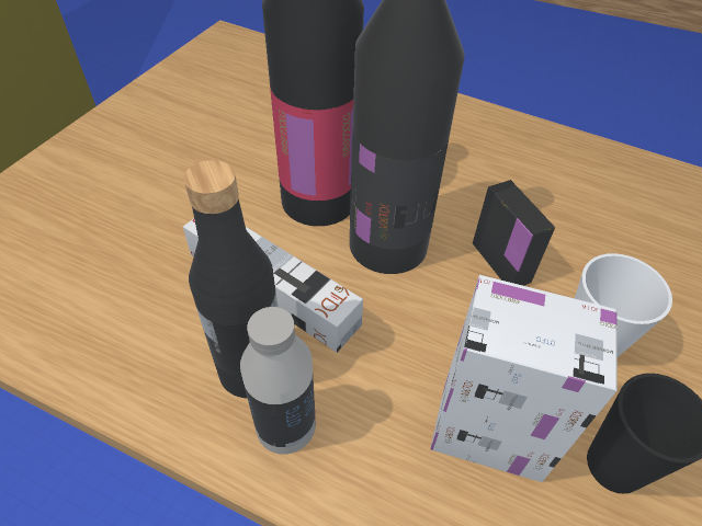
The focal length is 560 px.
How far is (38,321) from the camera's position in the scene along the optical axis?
1.798ft

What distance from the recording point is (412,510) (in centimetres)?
44.0

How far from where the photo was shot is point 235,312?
401mm

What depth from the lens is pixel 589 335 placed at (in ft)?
1.165

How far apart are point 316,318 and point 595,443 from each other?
259 mm

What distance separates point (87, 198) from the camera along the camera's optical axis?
25.85 inches

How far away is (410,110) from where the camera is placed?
43.8 cm

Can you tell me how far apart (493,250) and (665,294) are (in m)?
0.173

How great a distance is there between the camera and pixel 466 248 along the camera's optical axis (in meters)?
0.622

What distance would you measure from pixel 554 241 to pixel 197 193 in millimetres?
440

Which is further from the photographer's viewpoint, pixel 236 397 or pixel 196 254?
pixel 236 397

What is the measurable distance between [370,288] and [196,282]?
0.744 feet

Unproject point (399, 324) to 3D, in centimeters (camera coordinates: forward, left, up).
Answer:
(55.3, -4.9, -6.2)

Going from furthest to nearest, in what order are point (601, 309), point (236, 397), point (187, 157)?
point (187, 157) → point (236, 397) → point (601, 309)

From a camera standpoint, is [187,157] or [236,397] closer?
[236,397]

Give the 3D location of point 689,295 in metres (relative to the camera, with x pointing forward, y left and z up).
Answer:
(0.585, -0.367, -0.035)

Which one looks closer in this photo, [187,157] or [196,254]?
[196,254]

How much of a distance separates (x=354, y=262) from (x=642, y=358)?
0.306m

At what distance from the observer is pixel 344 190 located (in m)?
0.611

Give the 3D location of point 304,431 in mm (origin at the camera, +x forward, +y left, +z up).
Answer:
(450, 37, -135)

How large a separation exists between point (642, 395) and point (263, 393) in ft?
0.960

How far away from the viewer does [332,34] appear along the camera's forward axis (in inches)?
18.40

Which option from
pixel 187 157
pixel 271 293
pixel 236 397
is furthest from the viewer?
pixel 187 157
